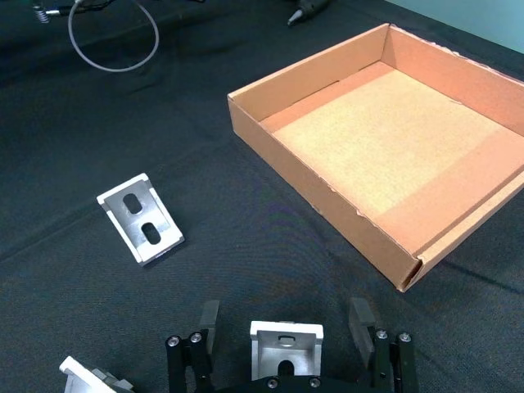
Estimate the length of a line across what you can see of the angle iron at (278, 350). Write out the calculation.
Physical size ≈ 3.7 cm
Edge pixels: (251, 350), (321, 350)
Size in pixels = 321 - 251 = 70 px
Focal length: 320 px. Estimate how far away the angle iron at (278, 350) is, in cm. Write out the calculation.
Distance from the camera = focal length * physical size / size in pixels = 320 * 3.7 / 70 = 16.9 cm
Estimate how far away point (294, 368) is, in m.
0.17
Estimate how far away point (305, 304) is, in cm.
20.3
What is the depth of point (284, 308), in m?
0.20
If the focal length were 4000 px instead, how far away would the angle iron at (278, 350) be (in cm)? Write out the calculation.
Distance from the camera = focal length * physical size / size in pixels = 4000 * 3.7 / 70 = 211.4 cm
